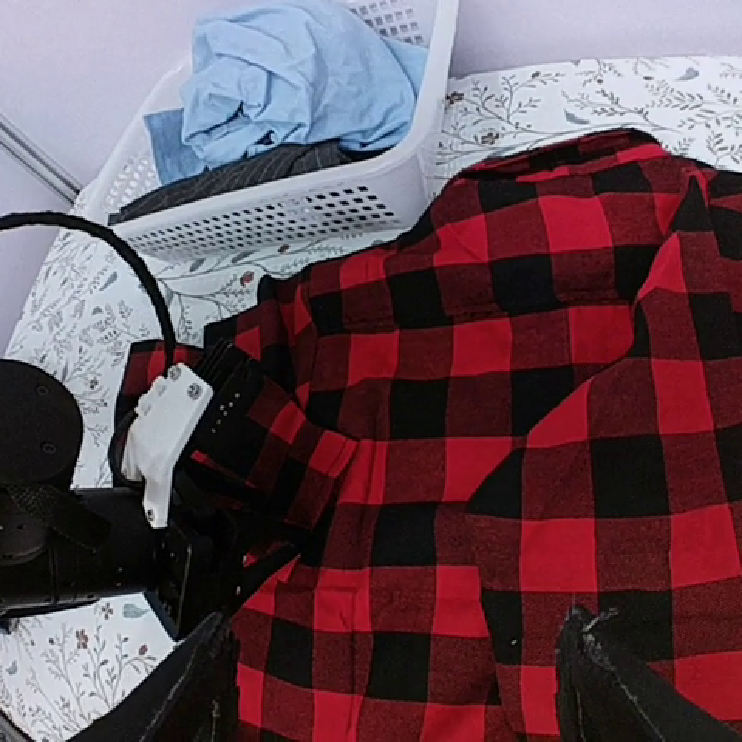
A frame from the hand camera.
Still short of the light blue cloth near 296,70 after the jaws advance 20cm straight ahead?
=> yep
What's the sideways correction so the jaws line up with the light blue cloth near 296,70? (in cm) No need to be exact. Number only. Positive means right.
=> -7
